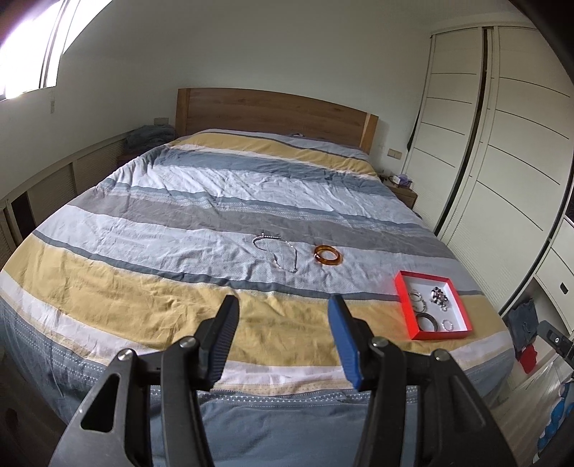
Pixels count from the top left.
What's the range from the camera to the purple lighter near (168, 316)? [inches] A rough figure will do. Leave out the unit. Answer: No purple lighter in this image.
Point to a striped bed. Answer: (150, 287)
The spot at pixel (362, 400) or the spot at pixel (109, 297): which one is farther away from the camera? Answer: spot at pixel (109, 297)
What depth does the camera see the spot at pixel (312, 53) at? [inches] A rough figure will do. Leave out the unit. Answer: 56
